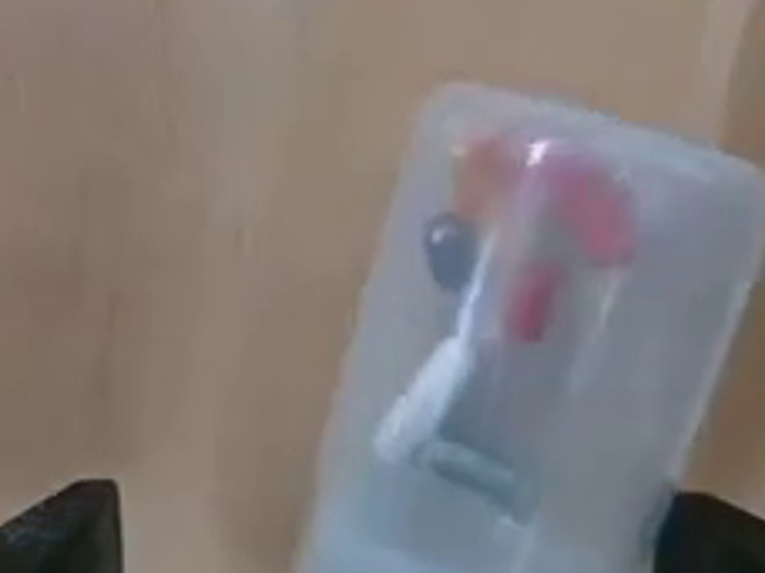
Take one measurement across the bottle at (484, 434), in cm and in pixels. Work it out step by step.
Actual size ≈ 3.4 cm
Endpoints: (339, 388), (668, 494)
Size in the image = √((668 − 339)² + (494 − 388)²) = 346 px
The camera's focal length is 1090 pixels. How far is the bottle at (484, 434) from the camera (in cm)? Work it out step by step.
Depth = focal length × actual size / size in the image = 1090 × 3.4 / 346 = 10.7 cm
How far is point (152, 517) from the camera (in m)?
0.12
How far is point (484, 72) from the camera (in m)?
0.12
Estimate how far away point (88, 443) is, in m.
0.12
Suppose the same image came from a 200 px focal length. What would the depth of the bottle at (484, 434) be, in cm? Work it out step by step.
Depth = focal length × actual size / size in the image = 200 × 3.4 / 346 = 2.0 cm
